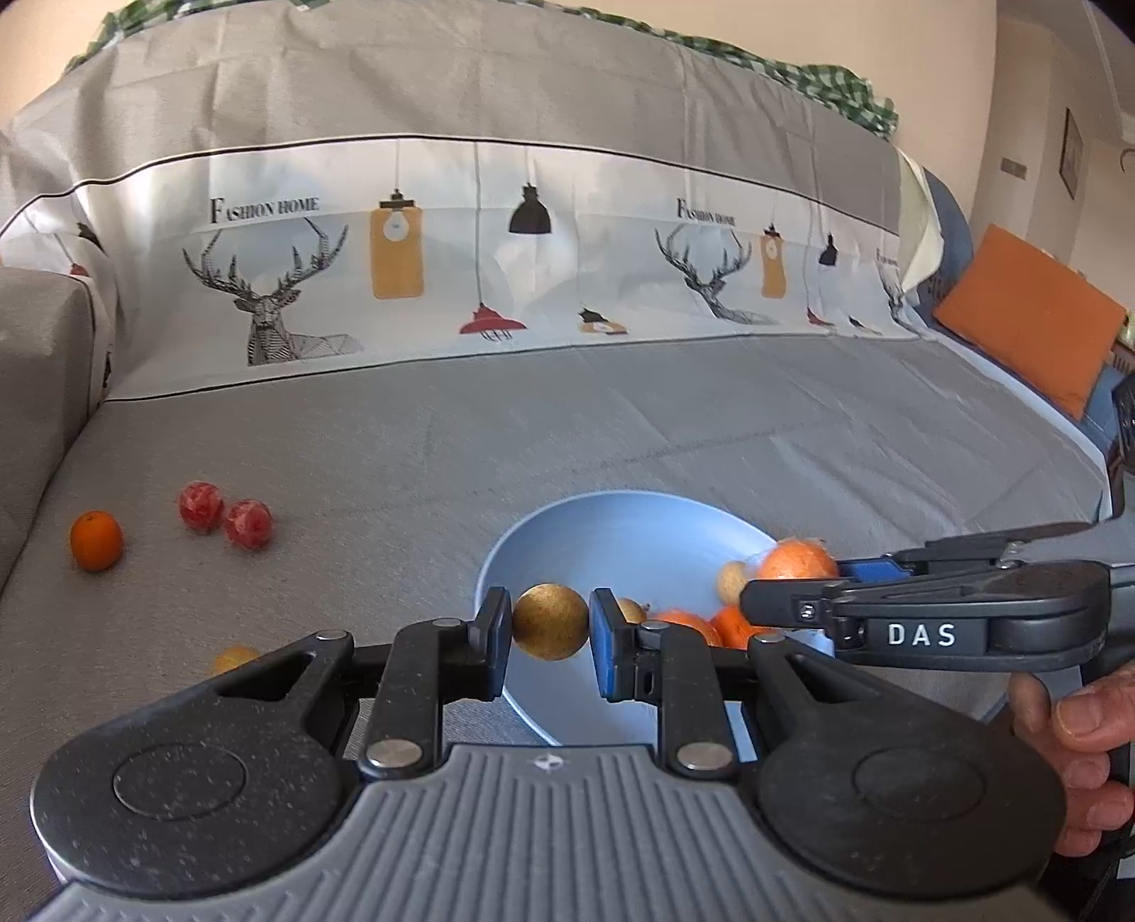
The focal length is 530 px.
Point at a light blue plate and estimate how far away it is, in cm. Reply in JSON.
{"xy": [656, 549], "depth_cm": 33.3}
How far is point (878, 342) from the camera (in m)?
0.84
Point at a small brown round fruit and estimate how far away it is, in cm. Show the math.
Position in the image: (550, 615)
Edge pixels: (550, 584), (550, 660)
Apparent size = 660 - 584 = 76 px
Actual size ~ 2.1 cm
Distance from the camera = focal length * actual size / apparent size = 530 * 2.1 / 76 = 14.6 cm
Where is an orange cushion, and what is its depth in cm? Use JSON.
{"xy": [987, 306], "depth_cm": 102.7}
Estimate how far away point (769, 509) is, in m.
0.39
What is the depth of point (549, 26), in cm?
52.0
